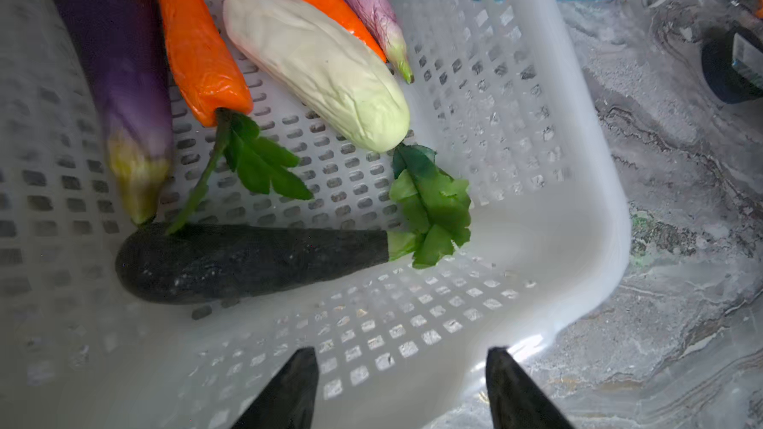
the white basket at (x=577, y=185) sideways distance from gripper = right 9.1 cm
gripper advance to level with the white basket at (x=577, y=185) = 7.2 cm
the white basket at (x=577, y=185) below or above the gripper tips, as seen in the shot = above
